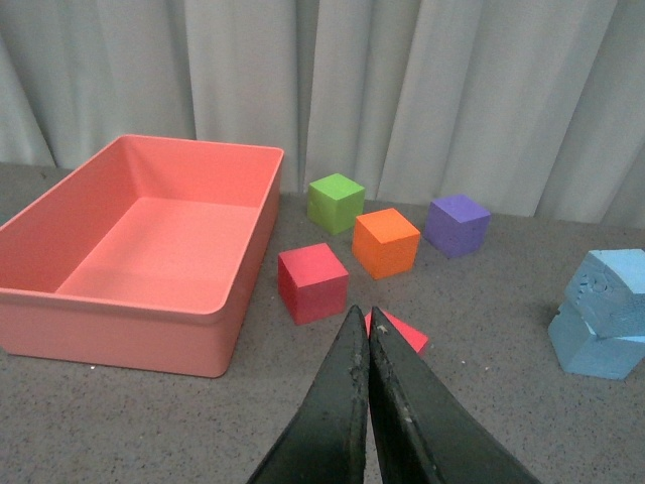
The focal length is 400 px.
The scene depth at the purple cube @ (458,222) is 52.8 cm.
The true width of the purple cube @ (458,222) is 8.1 cm.
